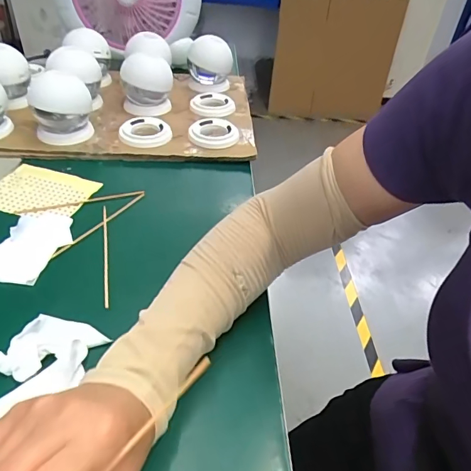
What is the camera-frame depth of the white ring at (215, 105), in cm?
66.7
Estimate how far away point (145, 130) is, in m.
0.58
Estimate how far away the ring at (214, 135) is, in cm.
59.8
